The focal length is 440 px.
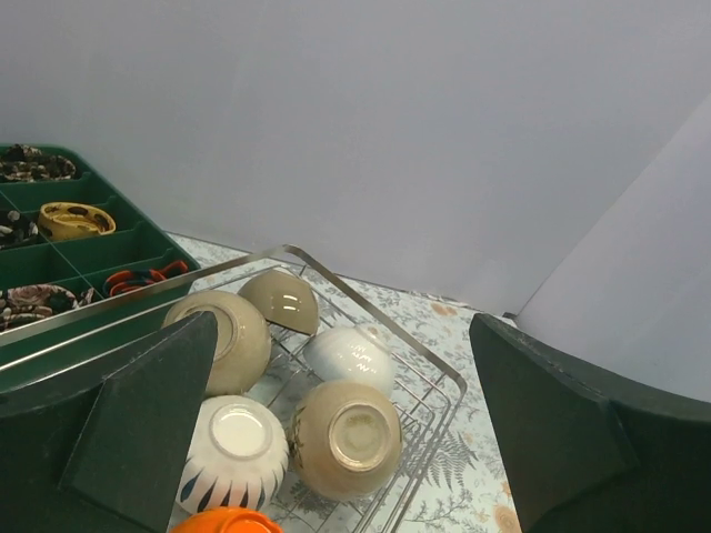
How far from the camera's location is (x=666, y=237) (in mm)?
845

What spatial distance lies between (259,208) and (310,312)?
0.300 metres

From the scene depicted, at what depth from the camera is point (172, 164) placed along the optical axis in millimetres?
669

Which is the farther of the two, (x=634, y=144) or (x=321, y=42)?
(x=634, y=144)

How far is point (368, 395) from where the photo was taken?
41.4 cm

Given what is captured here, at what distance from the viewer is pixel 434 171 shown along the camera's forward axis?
79.7 centimetres

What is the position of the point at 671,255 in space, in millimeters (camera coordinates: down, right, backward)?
(-28, 626, -829)

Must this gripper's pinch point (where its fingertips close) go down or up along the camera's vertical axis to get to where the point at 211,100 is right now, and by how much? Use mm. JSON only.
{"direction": "up", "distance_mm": 264}

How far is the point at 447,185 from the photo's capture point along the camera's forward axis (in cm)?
82.3

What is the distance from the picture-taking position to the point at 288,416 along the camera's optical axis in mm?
514

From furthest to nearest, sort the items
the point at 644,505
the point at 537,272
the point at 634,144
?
the point at 537,272, the point at 634,144, the point at 644,505

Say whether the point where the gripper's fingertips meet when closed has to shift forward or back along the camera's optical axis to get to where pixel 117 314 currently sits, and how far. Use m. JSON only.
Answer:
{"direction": "forward", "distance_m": 0.274}

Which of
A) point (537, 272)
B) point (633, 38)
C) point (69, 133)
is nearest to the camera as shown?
point (69, 133)

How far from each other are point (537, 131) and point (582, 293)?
39.3 cm

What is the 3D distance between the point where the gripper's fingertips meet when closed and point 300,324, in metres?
0.360

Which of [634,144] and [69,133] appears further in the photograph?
[634,144]

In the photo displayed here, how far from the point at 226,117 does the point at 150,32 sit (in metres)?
0.140

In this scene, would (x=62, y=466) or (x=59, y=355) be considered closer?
(x=62, y=466)

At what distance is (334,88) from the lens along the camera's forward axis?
66.2 cm

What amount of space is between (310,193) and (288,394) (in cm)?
36.1

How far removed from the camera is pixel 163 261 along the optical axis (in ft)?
1.737

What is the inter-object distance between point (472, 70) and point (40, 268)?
663mm

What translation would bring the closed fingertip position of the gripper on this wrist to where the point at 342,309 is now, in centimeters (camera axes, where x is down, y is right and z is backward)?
(4.9, -0.6, -60.5)

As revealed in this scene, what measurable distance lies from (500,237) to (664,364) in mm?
383

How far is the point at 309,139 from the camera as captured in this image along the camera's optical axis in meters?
0.701

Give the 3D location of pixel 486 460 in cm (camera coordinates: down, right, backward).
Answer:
(26.8, 19.7, -61.1)

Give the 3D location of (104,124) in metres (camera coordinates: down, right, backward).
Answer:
(-0.206, -0.342, -0.611)
